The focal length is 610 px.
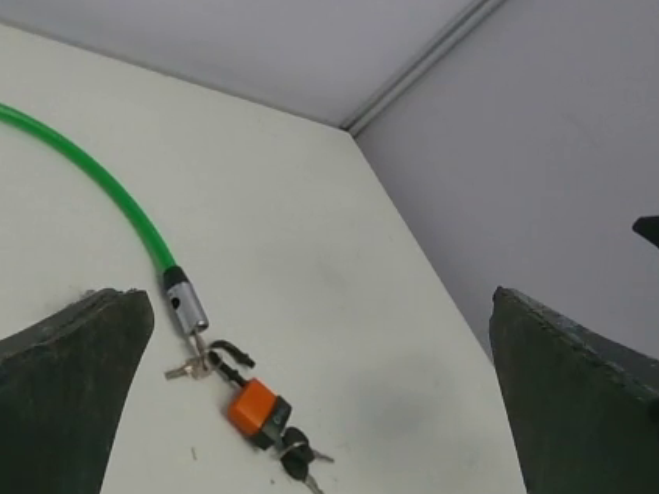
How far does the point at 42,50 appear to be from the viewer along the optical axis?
57.2cm

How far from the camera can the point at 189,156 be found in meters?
0.647

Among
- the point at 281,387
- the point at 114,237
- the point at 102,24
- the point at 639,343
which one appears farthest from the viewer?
the point at 639,343

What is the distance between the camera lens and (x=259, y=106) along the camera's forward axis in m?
0.841

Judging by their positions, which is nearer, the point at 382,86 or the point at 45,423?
the point at 45,423

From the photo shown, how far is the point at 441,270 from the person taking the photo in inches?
38.54

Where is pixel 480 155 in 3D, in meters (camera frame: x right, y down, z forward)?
(0.233, -0.143, 0.949)

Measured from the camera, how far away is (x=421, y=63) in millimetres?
990

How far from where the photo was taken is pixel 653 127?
0.817 metres

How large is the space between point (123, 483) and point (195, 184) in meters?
0.322

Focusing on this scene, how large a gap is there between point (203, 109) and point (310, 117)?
291 mm

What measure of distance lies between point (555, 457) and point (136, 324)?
0.098 metres

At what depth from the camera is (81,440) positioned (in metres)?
0.115

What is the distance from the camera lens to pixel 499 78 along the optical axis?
93.6 centimetres

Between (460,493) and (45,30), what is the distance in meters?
0.638

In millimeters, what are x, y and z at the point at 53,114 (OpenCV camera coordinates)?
(-245, -118, 530)

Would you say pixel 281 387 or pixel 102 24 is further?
pixel 102 24

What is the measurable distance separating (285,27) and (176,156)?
0.858ft

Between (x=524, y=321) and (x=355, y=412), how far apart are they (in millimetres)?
489

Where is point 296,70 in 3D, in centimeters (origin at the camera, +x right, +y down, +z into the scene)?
(-4.7, -25.3, 86.8)

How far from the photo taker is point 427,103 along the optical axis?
3.287ft

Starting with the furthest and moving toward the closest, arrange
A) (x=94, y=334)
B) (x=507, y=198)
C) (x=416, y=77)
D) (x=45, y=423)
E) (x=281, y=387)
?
(x=416, y=77) → (x=507, y=198) → (x=281, y=387) → (x=94, y=334) → (x=45, y=423)

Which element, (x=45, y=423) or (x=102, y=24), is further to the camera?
(x=102, y=24)
